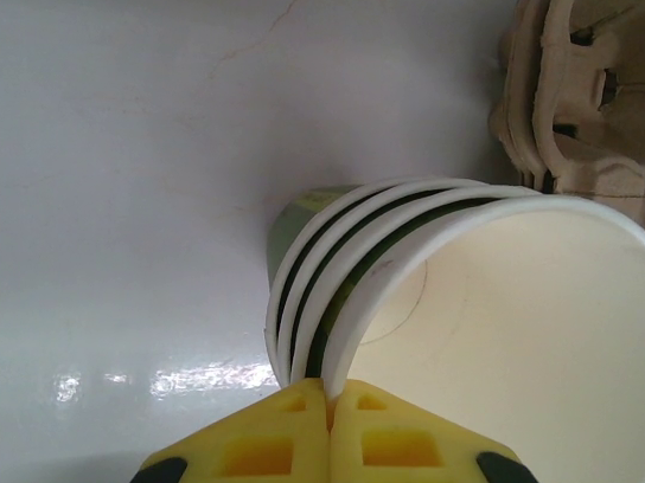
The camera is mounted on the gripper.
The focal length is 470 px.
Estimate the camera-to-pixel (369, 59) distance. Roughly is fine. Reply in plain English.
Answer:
From where the picture was taken, pixel (369, 59) is about 0.24 meters away.
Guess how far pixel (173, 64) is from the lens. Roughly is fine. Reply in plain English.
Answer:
Pixel (173, 64) lies at roughly 0.21 meters from the camera.
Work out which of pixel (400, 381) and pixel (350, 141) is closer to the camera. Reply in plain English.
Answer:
Out of pixel (400, 381) and pixel (350, 141), closest to the camera is pixel (400, 381).
